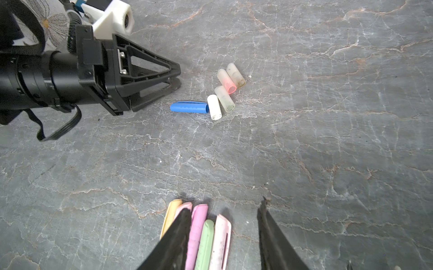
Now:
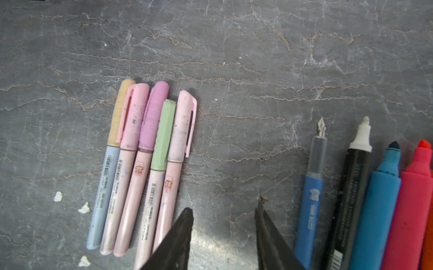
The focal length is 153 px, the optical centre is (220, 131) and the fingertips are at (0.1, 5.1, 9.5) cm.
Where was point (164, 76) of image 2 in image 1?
[204, 194]
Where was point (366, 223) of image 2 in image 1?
out of view
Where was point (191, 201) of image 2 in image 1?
out of view
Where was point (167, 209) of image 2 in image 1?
out of view
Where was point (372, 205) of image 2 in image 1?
out of view
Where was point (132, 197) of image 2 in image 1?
out of view
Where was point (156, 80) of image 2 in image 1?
[197, 196]
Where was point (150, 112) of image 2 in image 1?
[192, 234]
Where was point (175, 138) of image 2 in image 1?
[213, 265]
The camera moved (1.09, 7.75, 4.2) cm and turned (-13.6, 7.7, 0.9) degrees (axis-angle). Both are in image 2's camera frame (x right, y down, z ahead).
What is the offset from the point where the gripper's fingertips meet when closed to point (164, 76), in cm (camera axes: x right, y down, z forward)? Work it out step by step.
In image 1: (204, 194)
Lens distortion: small, but non-square pixels can throw off triangulation
Depth: about 15.2 cm
Right of the camera: about -5.5 cm
Down from the camera: about -5.1 cm
Offset = (right, down, depth) - fingertips = (-5.5, -5.1, 15.2) - (0.1, 5.1, 9.5) = (-5.6, -10.2, 5.7) cm
Would the fingertips close on that exact spot? no
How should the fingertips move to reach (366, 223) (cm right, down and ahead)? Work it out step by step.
In image 1: out of view, so can't triangulate
Depth: about 10.6 cm
Right of the camera: about 10.1 cm
Down from the camera: about 6.0 cm
Offset = (right, down, depth) - fingertips = (10.1, 6.0, 10.6) - (0.1, 5.1, 9.5) = (10.0, 0.9, 1.1) cm
Would the fingertips close on that exact spot? no
